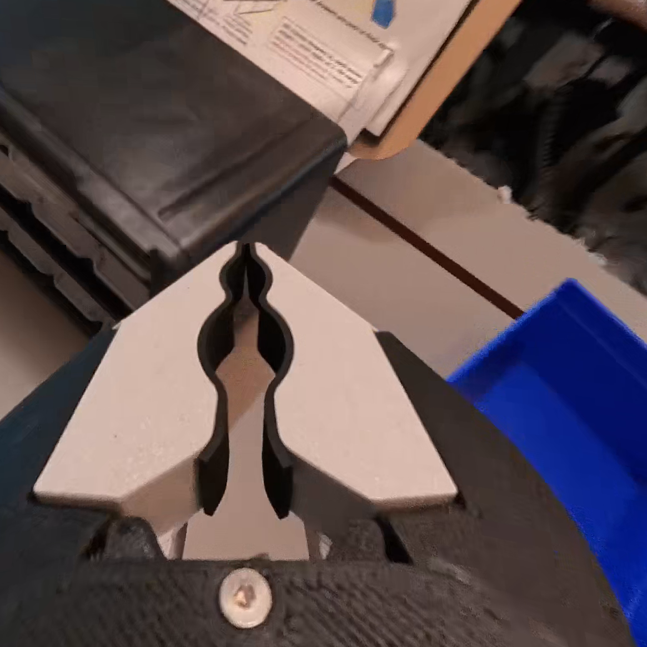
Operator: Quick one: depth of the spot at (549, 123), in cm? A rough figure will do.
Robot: It's about 158 cm away.
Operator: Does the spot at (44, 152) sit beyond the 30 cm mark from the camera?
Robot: No
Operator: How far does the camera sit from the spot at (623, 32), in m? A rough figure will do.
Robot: Estimated at 1.36 m.
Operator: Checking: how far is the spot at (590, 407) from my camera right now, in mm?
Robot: It's roughly 516 mm from the lens.
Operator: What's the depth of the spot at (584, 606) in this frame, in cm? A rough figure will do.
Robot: 6 cm or so.
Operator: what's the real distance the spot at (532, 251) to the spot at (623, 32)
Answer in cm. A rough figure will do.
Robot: 117 cm or so.
